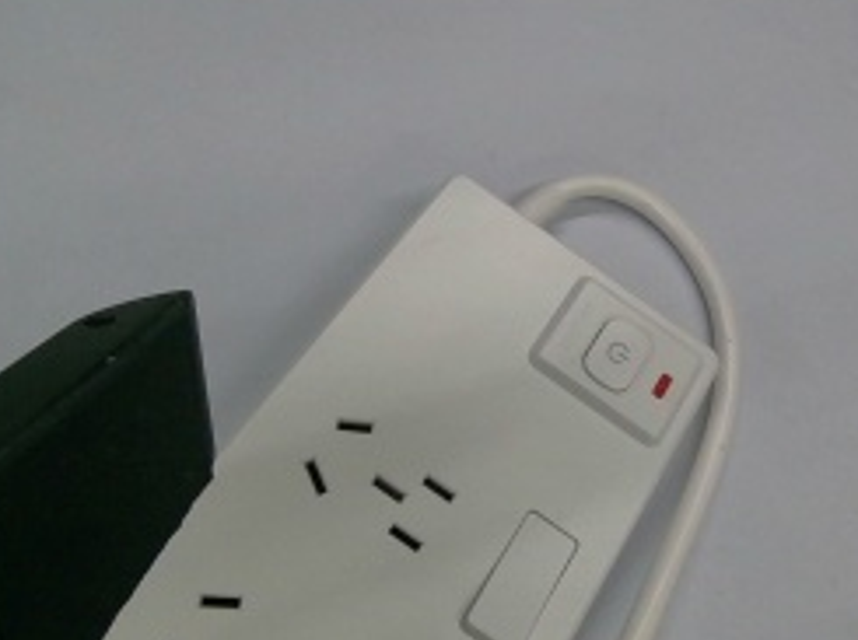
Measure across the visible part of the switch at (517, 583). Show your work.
Real size ~ 1.3 cm
Opposite edges: (494, 571), (546, 600)
Apparent size = sqrt((546 - 494)**2 + (600 - 571)**2) = 60 px
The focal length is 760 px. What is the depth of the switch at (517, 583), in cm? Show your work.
Depth = focal length * real size / apparent size = 760 * 1.3 / 60 = 16.5 cm
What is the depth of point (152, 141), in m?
0.206
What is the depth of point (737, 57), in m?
0.268
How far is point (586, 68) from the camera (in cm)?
25.0
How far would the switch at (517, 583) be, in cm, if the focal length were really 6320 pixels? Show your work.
Depth = focal length * real size / apparent size = 6320 * 1.3 / 60 = 136.9 cm
